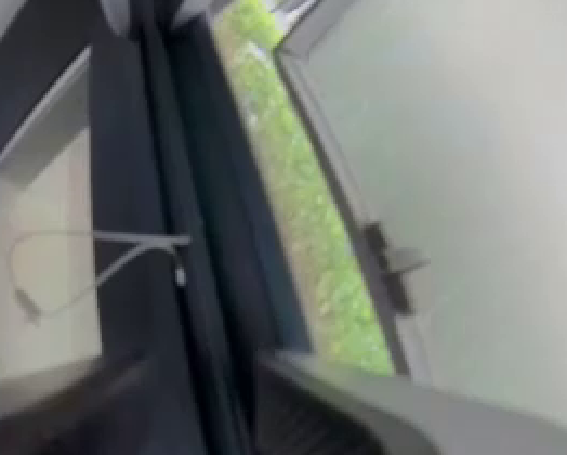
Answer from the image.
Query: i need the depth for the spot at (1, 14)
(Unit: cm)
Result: 31.5
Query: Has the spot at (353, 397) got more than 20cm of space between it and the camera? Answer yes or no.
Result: no
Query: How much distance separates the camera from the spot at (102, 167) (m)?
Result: 0.190
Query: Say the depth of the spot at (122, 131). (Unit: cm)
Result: 17.3
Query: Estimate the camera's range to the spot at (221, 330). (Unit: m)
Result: 0.135
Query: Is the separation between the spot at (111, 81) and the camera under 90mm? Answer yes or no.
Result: no
